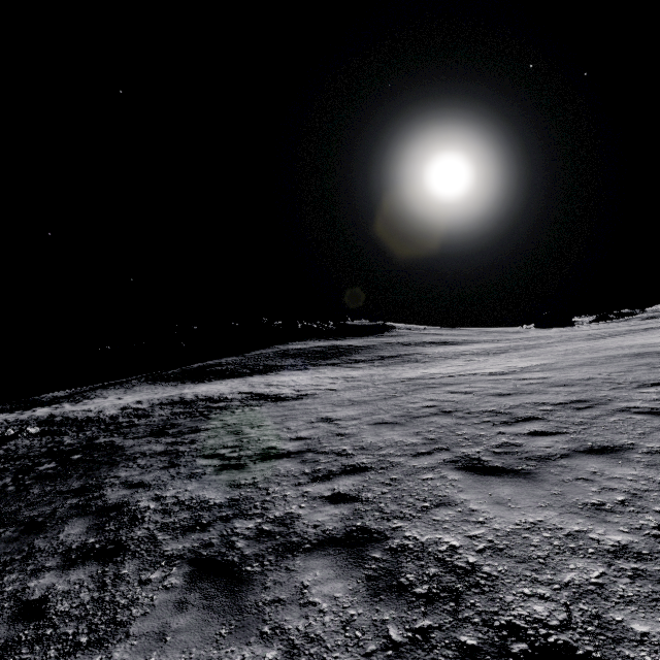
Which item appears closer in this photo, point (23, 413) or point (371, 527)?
point (371, 527)

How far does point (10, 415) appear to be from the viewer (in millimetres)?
27812

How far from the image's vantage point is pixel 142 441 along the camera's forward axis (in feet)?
43.5

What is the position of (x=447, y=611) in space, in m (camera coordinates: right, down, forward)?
(1.01, 2.42, 2.84)

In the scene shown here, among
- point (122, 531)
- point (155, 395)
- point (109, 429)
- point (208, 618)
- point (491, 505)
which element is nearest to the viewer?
point (208, 618)

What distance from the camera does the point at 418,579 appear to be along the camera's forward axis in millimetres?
3262

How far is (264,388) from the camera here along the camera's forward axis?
80.5ft

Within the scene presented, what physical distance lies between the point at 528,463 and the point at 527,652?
3295mm

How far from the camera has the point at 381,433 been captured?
8.23 meters

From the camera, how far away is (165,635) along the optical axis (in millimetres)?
3273

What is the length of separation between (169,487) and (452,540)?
6441 mm

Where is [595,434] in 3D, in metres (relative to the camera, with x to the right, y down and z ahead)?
(4.68, 1.84, 5.81)

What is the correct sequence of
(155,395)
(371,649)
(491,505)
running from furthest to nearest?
(155,395)
(491,505)
(371,649)

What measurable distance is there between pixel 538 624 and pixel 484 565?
2.32 ft

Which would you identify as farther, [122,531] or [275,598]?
[122,531]

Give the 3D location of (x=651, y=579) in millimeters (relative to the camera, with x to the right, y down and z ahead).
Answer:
(2643, 2049, 2715)

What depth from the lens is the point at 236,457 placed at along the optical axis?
874cm

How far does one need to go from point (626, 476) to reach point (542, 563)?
222cm

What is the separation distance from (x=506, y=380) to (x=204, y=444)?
1144 centimetres

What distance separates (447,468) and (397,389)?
32.4 feet

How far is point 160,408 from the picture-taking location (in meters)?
21.6

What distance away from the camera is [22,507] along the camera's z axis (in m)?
8.38
